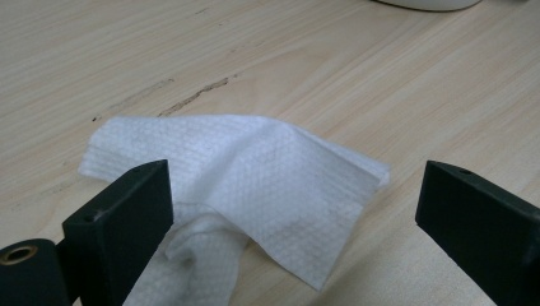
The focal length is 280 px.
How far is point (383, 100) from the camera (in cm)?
17.3
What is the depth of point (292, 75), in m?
0.186
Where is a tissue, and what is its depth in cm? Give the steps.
Position in the image: (255, 185)
Opposite edges: (234, 115), (234, 286)
Span in the image = 286 − 115 = 171 px
Real span ≈ 8.3 cm
Depth = focal length × real span ÷ span in the image = 280 × 8.3 ÷ 171 = 13.6 cm
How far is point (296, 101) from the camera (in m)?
0.175
